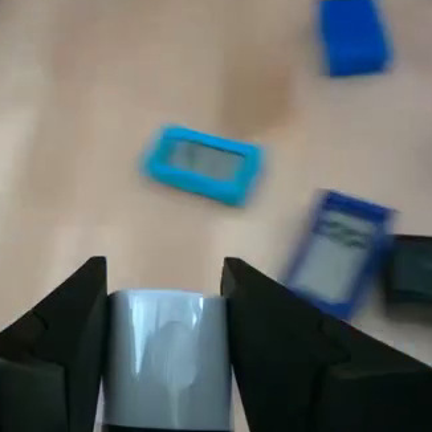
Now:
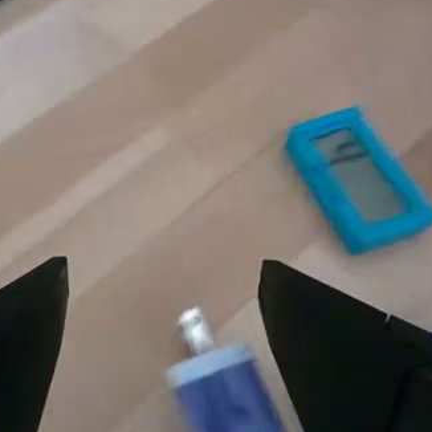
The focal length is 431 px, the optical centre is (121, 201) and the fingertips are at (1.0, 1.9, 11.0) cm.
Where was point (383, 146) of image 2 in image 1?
[201, 132]
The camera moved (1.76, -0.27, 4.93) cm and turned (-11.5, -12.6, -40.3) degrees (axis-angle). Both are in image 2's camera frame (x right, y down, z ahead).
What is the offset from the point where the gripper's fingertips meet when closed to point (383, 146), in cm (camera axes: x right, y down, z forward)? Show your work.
In image 1: (201, 132)
Lens distortion: small, but there's too little parallax to triangulate reliably
Estimated depth ≈ 18.8 cm
Right of the camera ≈ 11.6 cm
Down from the camera ≈ -2.5 cm
Offset = (right, down, depth) − fingertips = (11.6, -2.5, 18.8) − (1.0, 1.9, 11.0) = (10.6, -4.4, 7.8) cm
Between the fingers? no
